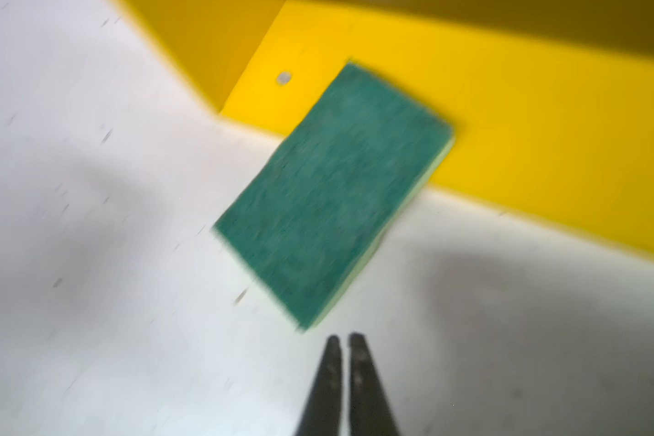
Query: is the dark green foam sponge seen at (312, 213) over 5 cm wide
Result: yes
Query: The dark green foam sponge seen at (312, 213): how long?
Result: roughly 11 cm
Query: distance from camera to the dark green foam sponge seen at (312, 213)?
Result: roughly 15 cm
